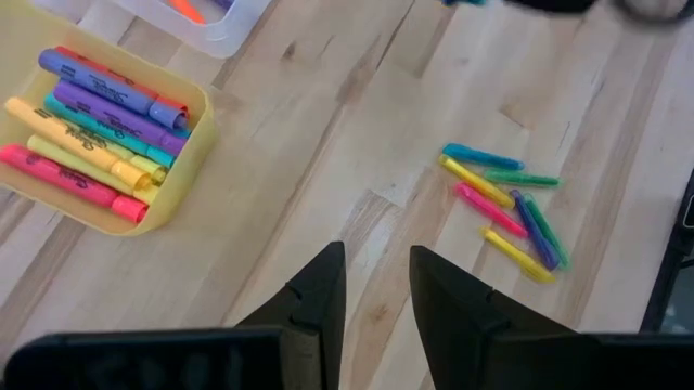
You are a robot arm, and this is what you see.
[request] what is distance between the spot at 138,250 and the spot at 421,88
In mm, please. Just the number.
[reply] 308
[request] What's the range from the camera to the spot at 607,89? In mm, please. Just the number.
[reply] 388
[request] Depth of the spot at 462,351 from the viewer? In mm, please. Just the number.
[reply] 70
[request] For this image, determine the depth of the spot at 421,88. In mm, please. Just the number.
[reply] 360
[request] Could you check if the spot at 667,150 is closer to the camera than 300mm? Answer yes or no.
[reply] No.
